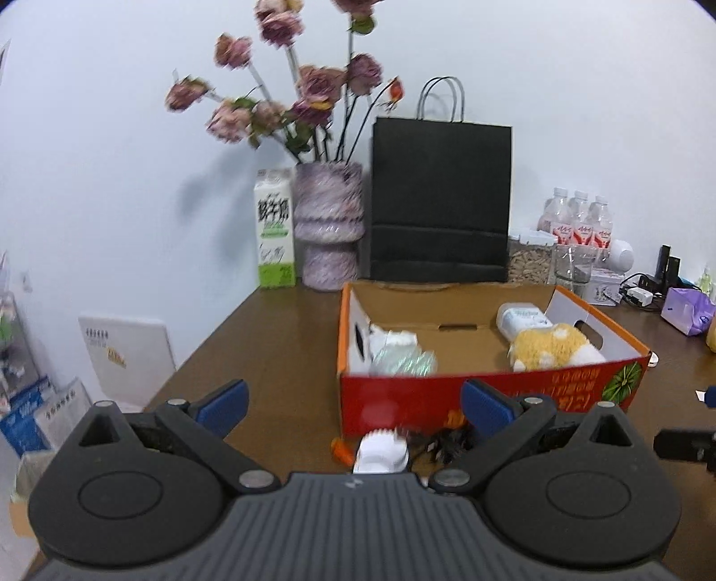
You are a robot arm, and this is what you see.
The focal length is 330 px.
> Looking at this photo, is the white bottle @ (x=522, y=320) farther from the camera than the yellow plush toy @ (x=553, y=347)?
yes
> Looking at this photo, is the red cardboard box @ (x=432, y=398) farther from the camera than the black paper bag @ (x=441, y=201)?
no
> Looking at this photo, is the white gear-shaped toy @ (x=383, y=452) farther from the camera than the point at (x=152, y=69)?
no
